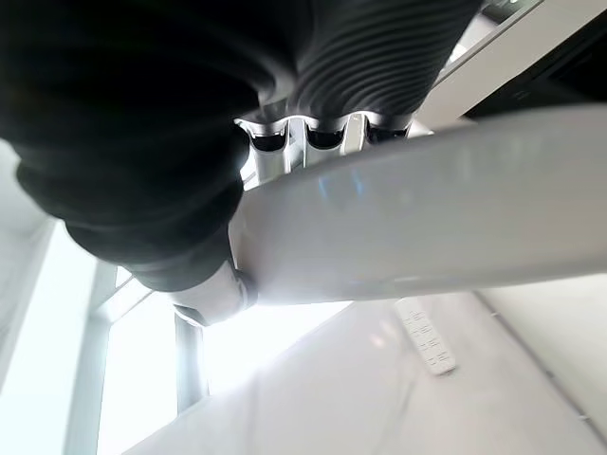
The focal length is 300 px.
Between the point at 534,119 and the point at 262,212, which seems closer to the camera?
the point at 534,119

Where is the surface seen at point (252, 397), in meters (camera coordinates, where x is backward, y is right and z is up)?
(-0.982, -0.118, -0.507)

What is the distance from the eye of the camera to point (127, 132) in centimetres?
4.3

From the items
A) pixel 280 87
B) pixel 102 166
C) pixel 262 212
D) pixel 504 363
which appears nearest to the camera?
pixel 102 166

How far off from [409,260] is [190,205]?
0.085m

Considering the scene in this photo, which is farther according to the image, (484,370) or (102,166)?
(484,370)

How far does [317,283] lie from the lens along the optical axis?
125 mm

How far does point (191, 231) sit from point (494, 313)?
34.51 inches

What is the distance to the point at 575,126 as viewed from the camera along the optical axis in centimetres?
7.7

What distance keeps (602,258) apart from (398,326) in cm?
79.7

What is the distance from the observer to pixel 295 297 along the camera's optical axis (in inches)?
5.06

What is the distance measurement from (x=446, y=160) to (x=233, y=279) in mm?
75

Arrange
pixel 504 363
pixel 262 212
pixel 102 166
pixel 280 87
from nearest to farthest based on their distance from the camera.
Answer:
pixel 102 166, pixel 280 87, pixel 262 212, pixel 504 363

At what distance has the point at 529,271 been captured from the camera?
10.5cm

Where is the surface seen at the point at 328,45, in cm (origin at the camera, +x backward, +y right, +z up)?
(-6.8, 0.9, 4.5)

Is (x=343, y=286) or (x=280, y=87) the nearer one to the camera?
(x=280, y=87)

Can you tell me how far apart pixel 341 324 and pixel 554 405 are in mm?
506

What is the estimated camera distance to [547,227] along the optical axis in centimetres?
9.7

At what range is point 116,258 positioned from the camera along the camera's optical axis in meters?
0.063

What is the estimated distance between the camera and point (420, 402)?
0.749 metres

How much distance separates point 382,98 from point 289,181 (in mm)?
39

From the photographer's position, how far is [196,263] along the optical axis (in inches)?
2.91

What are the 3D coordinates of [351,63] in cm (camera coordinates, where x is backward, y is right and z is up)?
(-7.4, 1.6, 4.5)
